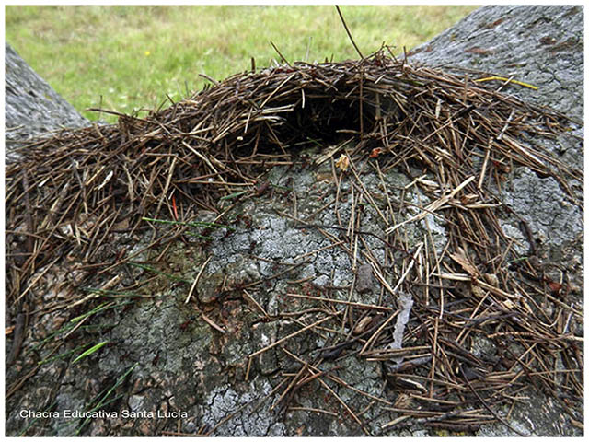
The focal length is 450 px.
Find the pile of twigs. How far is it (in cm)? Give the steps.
Position in the image: (282, 126)
Endpoints: (25, 149), (572, 195)
Apparent span = √((572 - 25)² + (195 - 149)²) = 549 px
Actual span ≈ 42.0 cm
Depth = focal length · actual span / apparent span = 450 · 42.0 / 549 = 34.4 cm
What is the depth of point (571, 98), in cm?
38.4
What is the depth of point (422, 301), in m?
0.29
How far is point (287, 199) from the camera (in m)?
0.34
